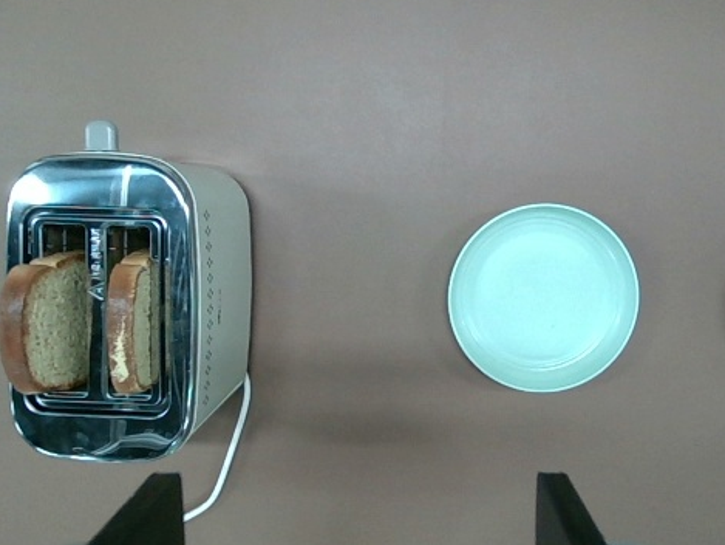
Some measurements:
Looking at this photo, what's the depth of pixel (164, 140) (cm)? Number only.
Answer: 65.1
What's the z-distance of pixel (464, 256) from the camera (cm)? Number only.
Answer: 62.6
Which is nearer in depth, pixel (551, 157) or pixel (108, 281)?
Answer: pixel (108, 281)
How far from the camera would you say pixel (116, 48) is (cm)? Number only.
Answer: 64.4
Kindly provide the distance between pixel (164, 140) and pixel (464, 256). (Unit: cm) Number only.
Answer: 34.4
Straight-line distance, pixel (108, 281) to pixel (551, 157) (cm)? Number only.
Answer: 44.0
What distance separates pixel (280, 160) from the camera (cm)? Number only.
Answer: 64.3
If I'm looking through this camera, how far away is pixel (629, 0) (cm)? Number only.
Answer: 59.2
